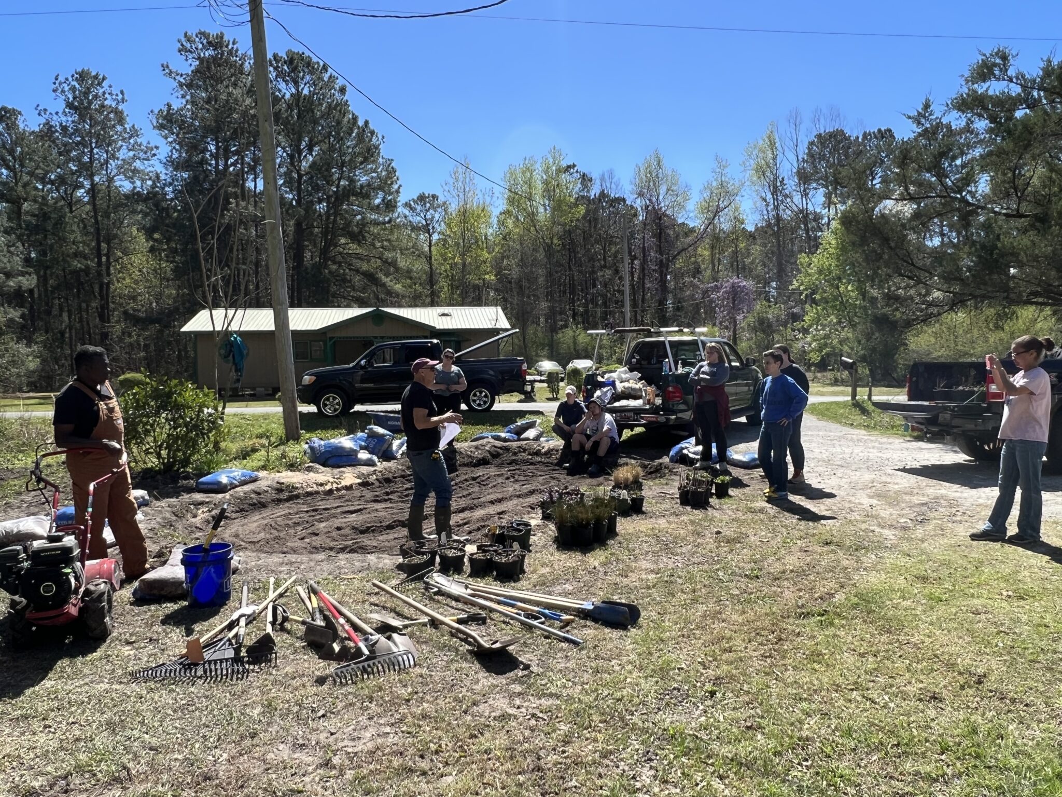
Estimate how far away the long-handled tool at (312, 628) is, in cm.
439.8
